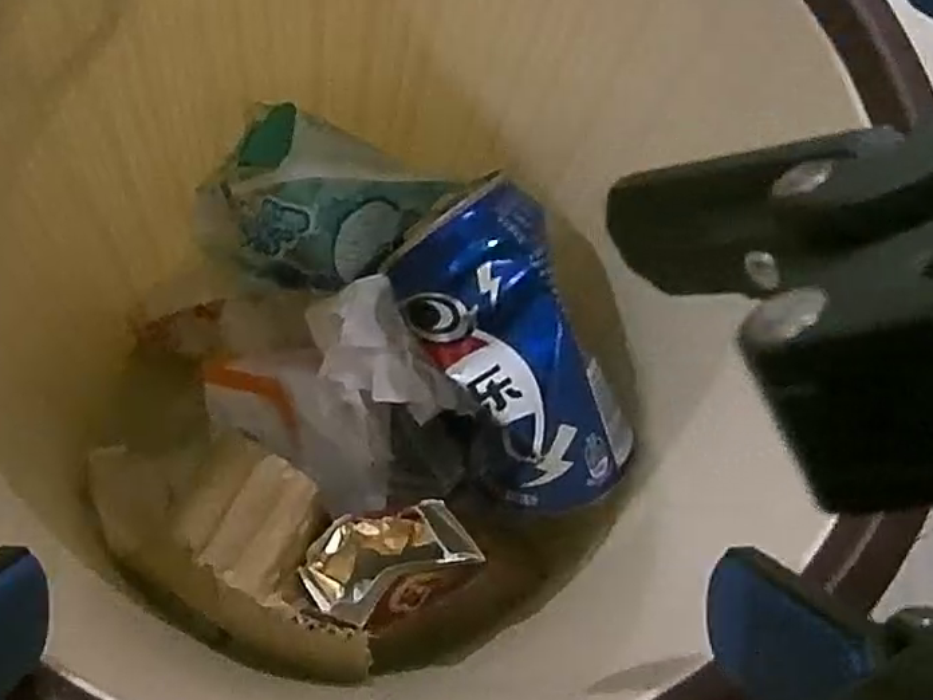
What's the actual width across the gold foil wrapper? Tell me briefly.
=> The gold foil wrapper has a width of 3.6cm.
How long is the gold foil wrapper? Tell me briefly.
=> Tip to tip, the gold foil wrapper measures about 5.5cm.
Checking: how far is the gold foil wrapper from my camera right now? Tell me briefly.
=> Seen from the camera, the gold foil wrapper lies at a depth of 31.9cm.
